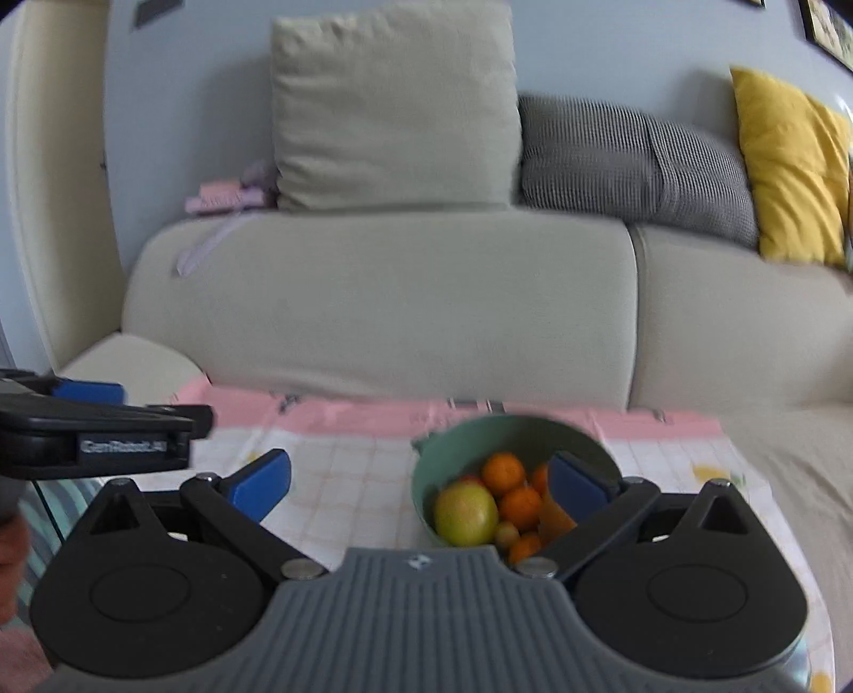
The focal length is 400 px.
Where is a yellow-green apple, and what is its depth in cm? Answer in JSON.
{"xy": [465, 513], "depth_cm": 34.3}
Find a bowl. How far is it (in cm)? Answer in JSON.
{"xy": [426, 480], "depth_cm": 38.0}
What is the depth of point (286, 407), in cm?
59.0
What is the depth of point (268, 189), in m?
0.683
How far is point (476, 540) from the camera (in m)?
0.333
